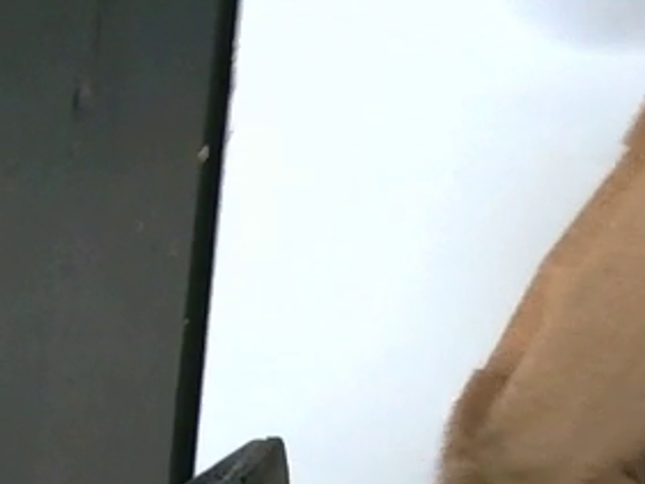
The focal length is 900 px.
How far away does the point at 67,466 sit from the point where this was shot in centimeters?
40.3
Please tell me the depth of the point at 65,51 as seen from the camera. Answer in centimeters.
42.7
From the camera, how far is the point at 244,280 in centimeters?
39.8
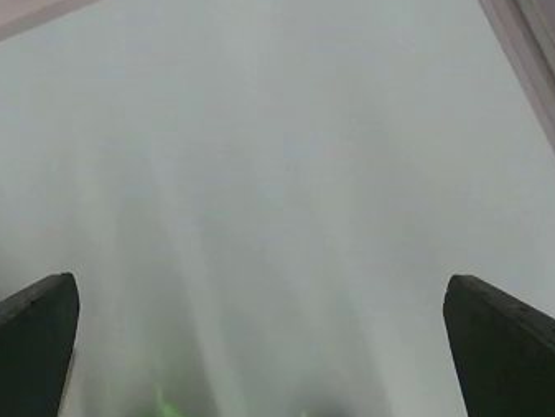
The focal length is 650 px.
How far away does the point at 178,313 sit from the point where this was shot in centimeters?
47.7
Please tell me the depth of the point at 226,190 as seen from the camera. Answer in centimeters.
49.8
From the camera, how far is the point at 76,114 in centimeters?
54.3
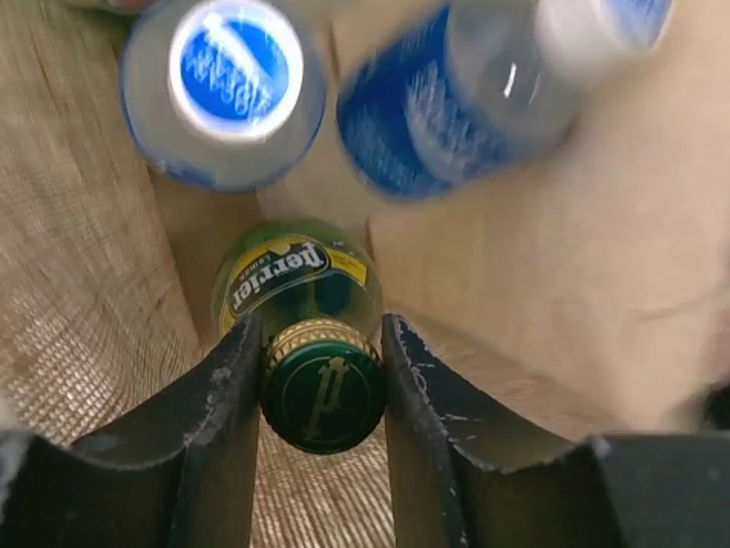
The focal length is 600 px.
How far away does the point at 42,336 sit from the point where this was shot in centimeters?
13.5
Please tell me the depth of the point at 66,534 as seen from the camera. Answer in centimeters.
3.1
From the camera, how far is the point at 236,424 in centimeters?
8.2
